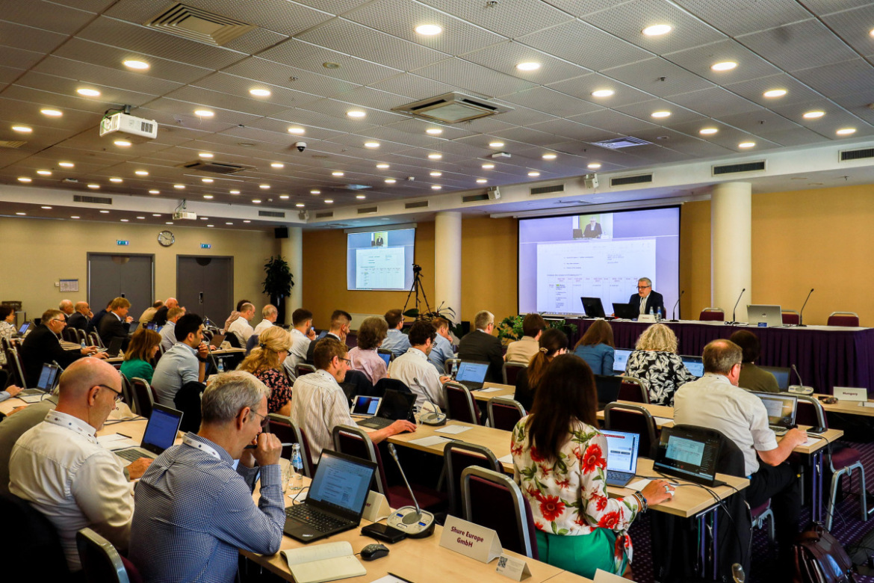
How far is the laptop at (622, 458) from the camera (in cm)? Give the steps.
Opposite edges: (620, 431), (620, 486)
Actual span ≈ 28.6 cm
Apparent span = 486 - 431 = 55 px
Focal length ≈ 610 px
Depth = focal length · actual span / apparent span = 610 · 28.6 / 55 = 317.2 cm
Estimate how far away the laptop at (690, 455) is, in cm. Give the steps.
Opposite edges: (658, 445), (717, 459)
Actual span ≈ 30.9 cm
Apparent span = √((717 - 658)² + (459 - 445)²) = 61 px
Depth = focal length · actual span / apparent span = 610 · 30.9 / 61 = 309.0 cm
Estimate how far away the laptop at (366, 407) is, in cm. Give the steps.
Opposite edges: (352, 406), (379, 406)
Actual span ≈ 19.4 cm
Apparent span = 379 - 352 = 27 px
Depth = focal length · actual span / apparent span = 610 · 19.4 / 27 = 438.3 cm
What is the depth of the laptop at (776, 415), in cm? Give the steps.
Opposite edges: (757, 396), (797, 396)
Actual span ≈ 26.3 cm
Apparent span = 797 - 757 = 40 px
Depth = focal length · actual span / apparent span = 610 · 26.3 / 40 = 401.1 cm
